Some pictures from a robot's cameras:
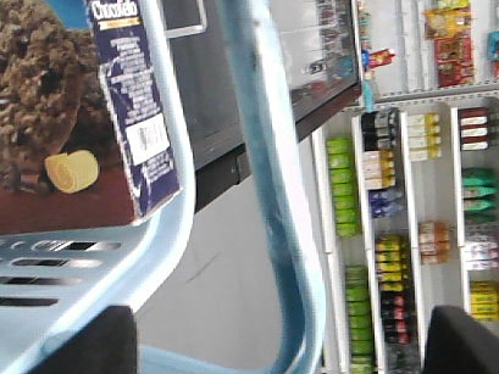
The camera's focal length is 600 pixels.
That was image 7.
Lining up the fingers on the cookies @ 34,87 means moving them ninety-nine millimetres left and twenty-three millimetres up.
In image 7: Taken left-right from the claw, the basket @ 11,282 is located one hundred twenty-six millimetres left.
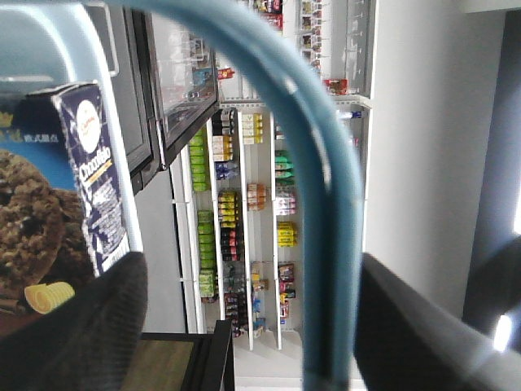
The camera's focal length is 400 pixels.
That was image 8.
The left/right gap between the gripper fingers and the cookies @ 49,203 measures eighty-eight millimetres left.
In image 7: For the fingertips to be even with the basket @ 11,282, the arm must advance one hundred forty-eight millimetres.
